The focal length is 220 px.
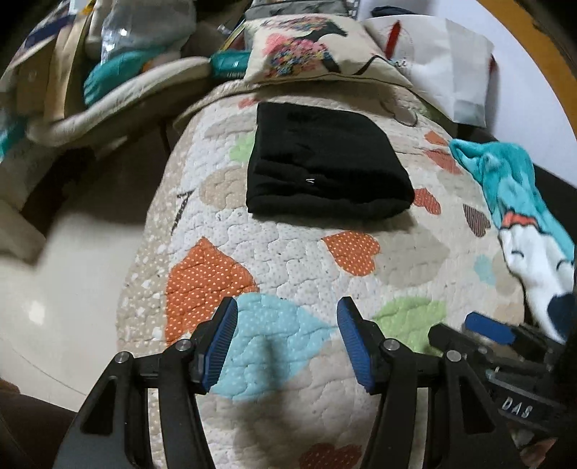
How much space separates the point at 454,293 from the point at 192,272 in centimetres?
27.7

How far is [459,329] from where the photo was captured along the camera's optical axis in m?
0.169

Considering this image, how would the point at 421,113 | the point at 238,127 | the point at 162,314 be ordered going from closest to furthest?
the point at 162,314 → the point at 238,127 → the point at 421,113

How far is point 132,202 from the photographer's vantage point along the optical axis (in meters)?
0.672

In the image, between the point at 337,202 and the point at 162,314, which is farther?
the point at 337,202

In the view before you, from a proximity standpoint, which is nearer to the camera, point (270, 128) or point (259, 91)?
point (270, 128)

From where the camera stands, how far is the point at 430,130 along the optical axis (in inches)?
17.28

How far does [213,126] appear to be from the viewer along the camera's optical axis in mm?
341

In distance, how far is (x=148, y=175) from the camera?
2.514 feet

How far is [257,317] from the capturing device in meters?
0.165

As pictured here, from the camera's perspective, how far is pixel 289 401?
0.128 metres

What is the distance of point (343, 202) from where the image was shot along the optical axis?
0.220 metres

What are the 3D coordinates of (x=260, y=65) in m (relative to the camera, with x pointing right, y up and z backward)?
(-0.056, 0.362, -0.343)

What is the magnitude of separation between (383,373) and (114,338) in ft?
2.093

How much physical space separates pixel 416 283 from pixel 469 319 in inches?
2.83

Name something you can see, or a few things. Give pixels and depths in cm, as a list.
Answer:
- black pants (326, 162): 20.6 cm
- heart-patterned quilt (288, 259): 19.8 cm

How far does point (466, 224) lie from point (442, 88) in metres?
0.435

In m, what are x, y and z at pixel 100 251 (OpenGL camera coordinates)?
(-0.625, -0.028, -0.542)
